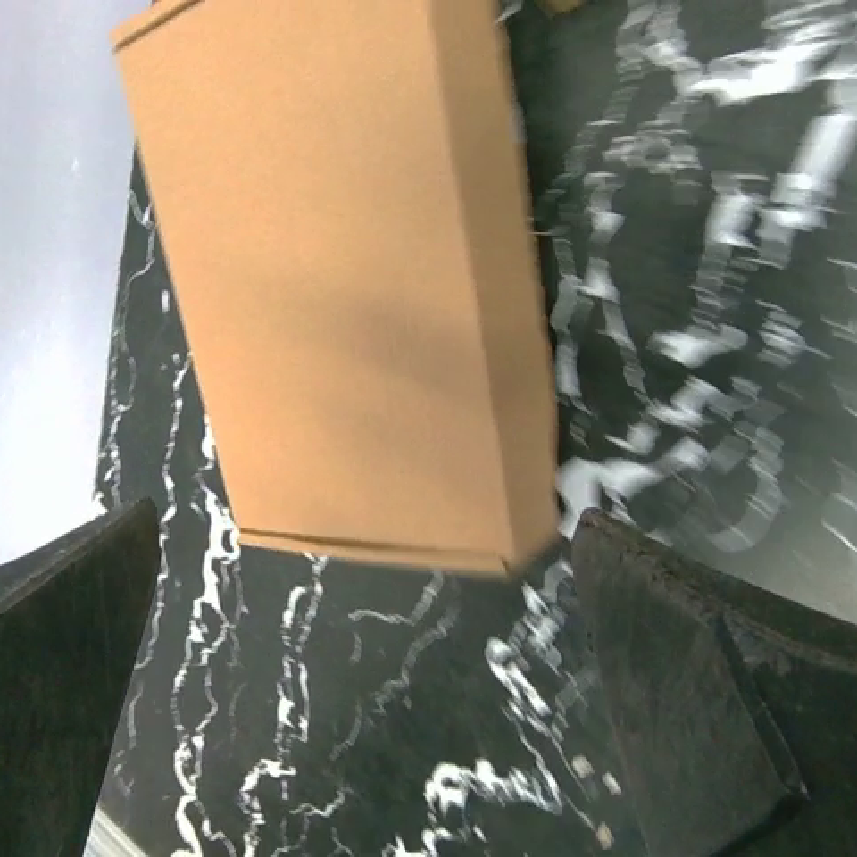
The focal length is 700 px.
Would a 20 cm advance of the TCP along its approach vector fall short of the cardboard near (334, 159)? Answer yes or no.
No.
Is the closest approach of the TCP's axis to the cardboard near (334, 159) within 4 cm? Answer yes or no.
Yes.
